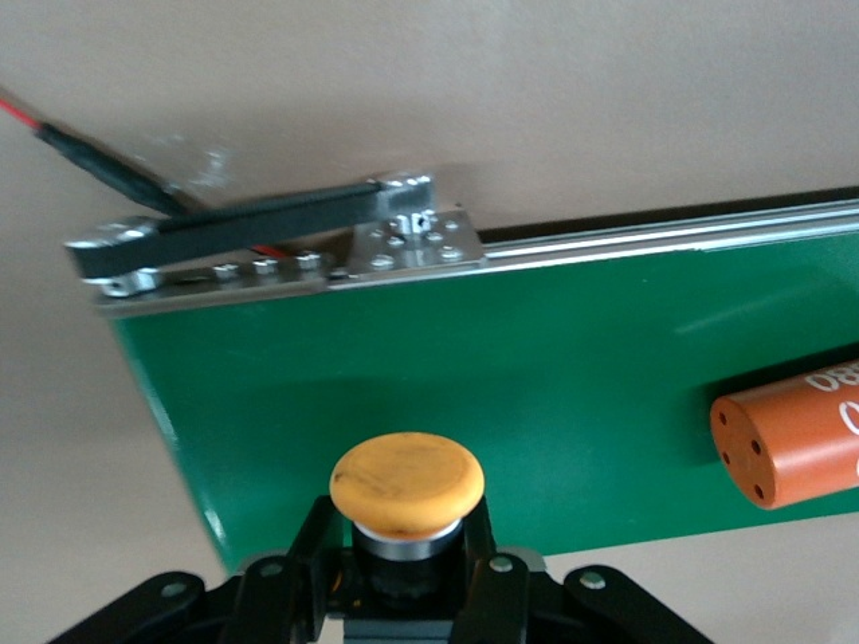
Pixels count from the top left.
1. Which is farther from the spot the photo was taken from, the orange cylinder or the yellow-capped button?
orange cylinder
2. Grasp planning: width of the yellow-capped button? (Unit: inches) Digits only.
1.5
